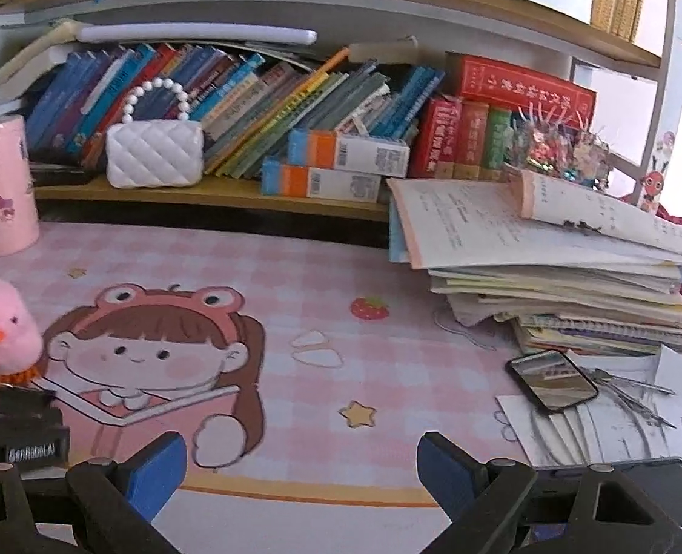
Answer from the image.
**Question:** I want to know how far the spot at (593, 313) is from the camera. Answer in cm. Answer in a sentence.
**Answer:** In camera coordinates, the spot at (593, 313) has a depth of 37.4 cm.

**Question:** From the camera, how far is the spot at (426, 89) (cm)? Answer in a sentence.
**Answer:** The spot at (426, 89) sits 54.8 cm from the camera.

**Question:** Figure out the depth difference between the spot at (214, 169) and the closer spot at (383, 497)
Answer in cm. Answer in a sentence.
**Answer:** Subtracting the depth of the spot at (383, 497) from that of the spot at (214, 169) gives 34.5 cm.

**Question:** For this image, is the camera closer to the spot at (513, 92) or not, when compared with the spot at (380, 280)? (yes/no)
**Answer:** No

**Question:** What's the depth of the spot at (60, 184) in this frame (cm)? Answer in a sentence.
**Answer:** The range from the camera to the spot at (60, 184) is 54.5 cm.

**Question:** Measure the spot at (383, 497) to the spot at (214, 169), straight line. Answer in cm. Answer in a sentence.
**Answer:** From the spot at (383, 497) to the spot at (214, 169) it is 48.5 cm.

